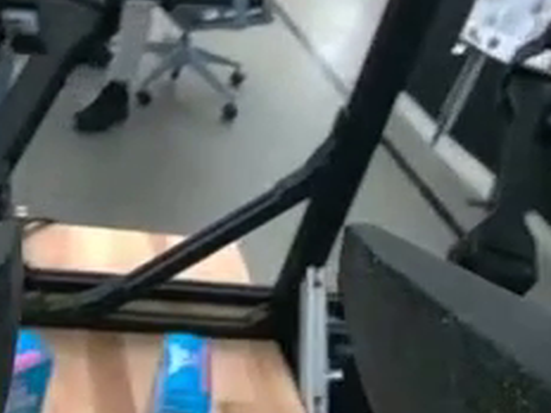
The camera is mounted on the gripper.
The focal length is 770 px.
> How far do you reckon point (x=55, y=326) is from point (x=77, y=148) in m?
2.00 m
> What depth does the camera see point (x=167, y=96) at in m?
3.33 m
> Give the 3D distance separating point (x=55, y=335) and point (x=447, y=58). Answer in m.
3.42 m
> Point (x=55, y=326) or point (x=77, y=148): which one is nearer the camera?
point (x=55, y=326)
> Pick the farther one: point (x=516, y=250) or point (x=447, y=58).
point (x=447, y=58)
